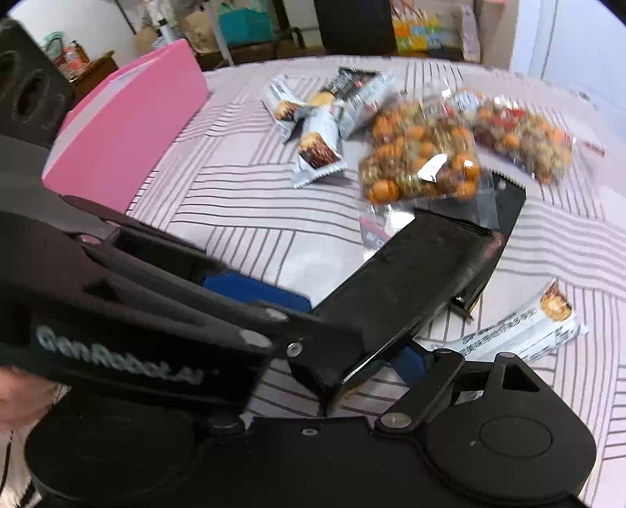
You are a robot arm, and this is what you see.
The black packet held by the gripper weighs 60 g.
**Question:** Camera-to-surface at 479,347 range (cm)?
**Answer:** 13.2 cm

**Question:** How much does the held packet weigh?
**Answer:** The held packet weighs 60 g.

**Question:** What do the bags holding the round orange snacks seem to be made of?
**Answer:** They seem to be made of clear plastic.

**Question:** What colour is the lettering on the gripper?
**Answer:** White or light grey

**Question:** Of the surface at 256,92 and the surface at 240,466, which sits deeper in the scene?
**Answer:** the surface at 256,92

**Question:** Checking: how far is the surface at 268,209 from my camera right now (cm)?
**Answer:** 23.0 cm

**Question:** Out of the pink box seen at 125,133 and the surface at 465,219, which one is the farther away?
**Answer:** the pink box seen at 125,133

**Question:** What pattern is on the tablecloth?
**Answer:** Thin dark lines on white

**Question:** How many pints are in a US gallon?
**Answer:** 8 pints

